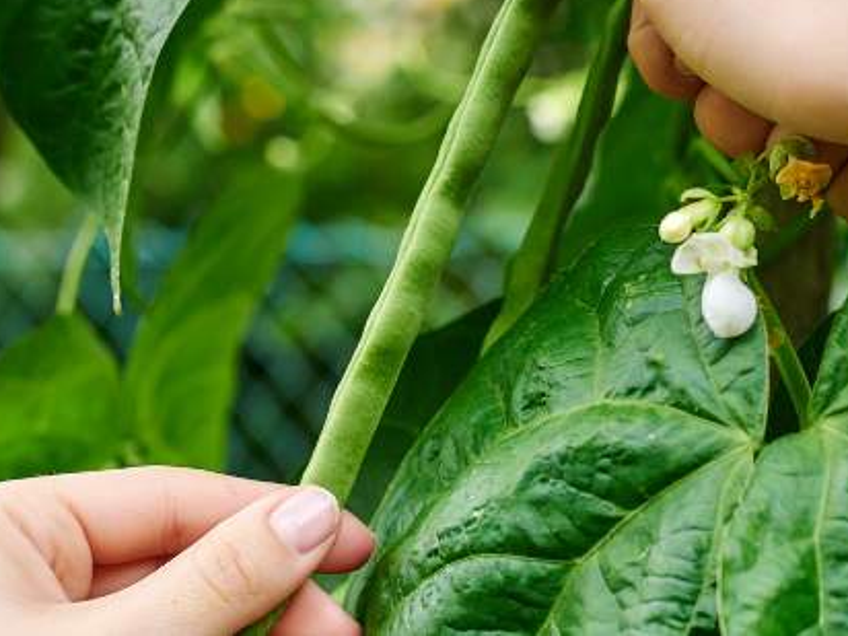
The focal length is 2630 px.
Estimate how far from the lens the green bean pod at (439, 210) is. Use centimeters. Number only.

58.0

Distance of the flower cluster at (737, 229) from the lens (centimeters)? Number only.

55.0

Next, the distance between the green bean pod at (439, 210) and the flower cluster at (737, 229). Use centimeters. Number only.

7.0

